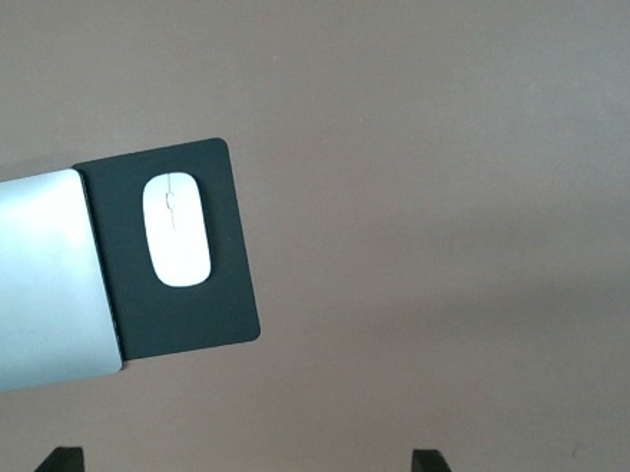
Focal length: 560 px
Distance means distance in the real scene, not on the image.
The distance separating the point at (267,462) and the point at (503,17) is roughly 20 inches.
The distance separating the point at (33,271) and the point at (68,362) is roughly 4 inches.
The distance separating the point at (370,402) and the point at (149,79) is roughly 16 inches.
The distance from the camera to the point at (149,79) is 21 inches.
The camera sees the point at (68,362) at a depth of 22 inches.
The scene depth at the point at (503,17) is 22 inches.
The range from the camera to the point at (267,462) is 23 inches.
